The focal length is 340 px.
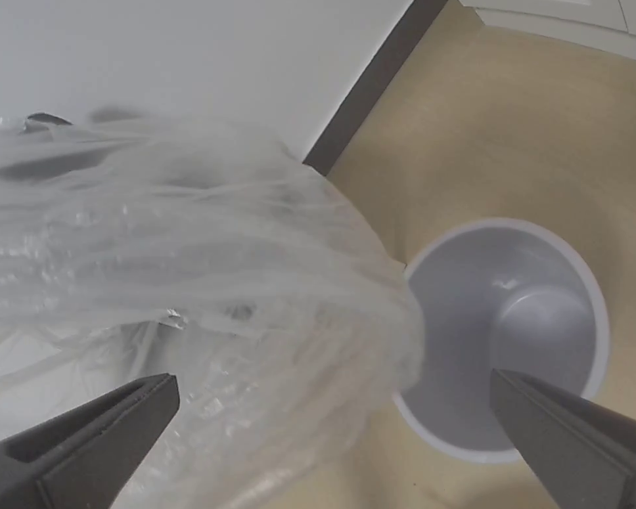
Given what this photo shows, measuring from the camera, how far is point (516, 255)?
348mm

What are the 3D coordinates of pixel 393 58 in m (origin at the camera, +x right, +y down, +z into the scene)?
(0.214, -0.547, 0.838)

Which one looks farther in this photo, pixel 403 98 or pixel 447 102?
pixel 403 98

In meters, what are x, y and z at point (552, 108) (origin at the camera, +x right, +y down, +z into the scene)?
(0.426, -0.253, 0.495)

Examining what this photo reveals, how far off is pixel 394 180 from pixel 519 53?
1.328ft

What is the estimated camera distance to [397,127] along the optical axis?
819 millimetres

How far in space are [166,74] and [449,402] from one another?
843 mm

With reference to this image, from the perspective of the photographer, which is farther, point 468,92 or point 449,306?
point 468,92

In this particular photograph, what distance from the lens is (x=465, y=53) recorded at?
27.04 inches

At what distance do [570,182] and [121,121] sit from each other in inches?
37.32

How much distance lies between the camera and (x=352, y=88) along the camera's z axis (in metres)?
0.86

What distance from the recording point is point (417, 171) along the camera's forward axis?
730 millimetres

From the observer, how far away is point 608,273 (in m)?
0.39

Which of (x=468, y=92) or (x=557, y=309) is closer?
(x=557, y=309)

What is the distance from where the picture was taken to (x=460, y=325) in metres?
0.45

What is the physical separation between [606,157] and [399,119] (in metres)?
0.52

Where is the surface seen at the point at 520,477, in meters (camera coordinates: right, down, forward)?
(0.287, 0.334, 0.404)

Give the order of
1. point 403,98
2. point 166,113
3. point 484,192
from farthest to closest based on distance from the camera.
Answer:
point 403,98, point 166,113, point 484,192

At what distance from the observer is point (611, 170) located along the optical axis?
0.40 meters

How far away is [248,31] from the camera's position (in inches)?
27.02

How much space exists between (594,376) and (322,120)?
85.8 centimetres

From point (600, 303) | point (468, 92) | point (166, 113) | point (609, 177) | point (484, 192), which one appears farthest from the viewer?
point (166, 113)

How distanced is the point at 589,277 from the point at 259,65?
2.619ft
